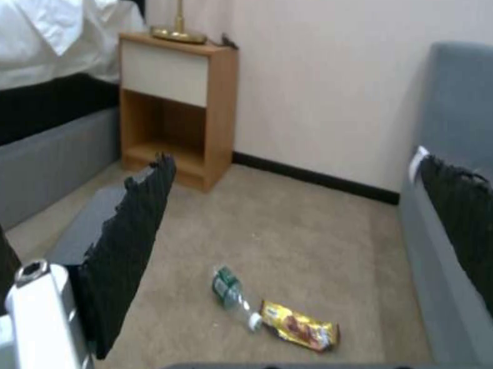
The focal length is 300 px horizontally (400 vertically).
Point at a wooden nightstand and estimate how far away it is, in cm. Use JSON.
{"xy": [178, 87], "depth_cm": 117.0}
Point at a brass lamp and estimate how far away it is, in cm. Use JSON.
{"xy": [167, 32], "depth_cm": 117.2}
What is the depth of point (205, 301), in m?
0.805
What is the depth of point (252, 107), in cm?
148.0
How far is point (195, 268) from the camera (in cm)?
89.8
